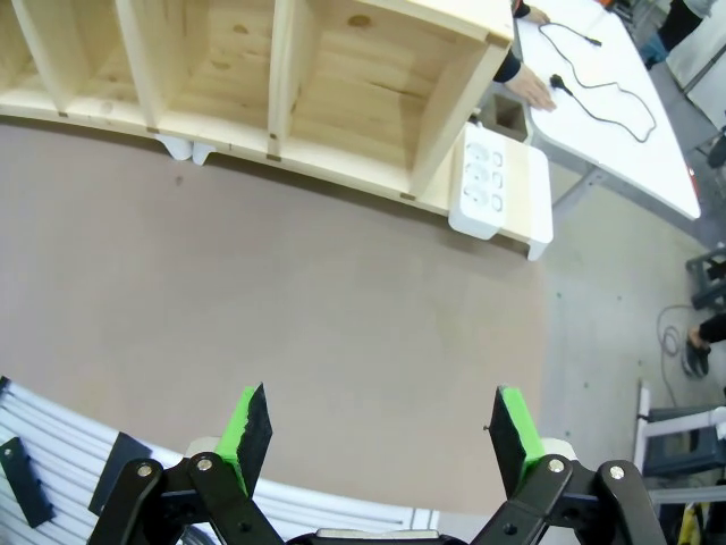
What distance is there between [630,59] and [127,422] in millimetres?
1737

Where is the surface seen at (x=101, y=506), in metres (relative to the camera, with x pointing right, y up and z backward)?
(-0.403, -0.345, -0.472)

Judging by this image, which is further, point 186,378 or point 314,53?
point 314,53

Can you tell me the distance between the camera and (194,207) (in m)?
0.548

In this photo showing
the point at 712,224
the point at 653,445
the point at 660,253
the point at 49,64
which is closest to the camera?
the point at 49,64

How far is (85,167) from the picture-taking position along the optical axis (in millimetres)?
532

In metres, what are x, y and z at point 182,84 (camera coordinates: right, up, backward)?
(-0.271, 0.294, -0.525)

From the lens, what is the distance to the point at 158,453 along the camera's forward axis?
423 millimetres

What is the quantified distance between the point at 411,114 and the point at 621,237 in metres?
1.978

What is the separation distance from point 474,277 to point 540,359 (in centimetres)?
16.1

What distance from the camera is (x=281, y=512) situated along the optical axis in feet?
1.413

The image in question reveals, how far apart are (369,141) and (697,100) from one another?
482.5 centimetres

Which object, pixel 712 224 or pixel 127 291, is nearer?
pixel 127 291

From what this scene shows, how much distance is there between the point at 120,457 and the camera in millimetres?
508

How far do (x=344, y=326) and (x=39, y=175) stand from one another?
0.558 meters

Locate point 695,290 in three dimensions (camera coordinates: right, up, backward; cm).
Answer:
(215.9, -5.5, -205.7)

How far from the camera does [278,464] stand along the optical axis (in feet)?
1.479

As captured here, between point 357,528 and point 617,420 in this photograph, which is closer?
point 357,528

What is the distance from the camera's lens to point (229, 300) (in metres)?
0.512

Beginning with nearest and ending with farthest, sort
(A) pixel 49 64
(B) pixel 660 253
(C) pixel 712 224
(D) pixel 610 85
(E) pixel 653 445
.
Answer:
(A) pixel 49 64 < (D) pixel 610 85 < (E) pixel 653 445 < (B) pixel 660 253 < (C) pixel 712 224

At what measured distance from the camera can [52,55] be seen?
399 mm

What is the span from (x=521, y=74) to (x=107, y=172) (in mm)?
817

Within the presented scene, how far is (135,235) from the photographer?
0.514 meters
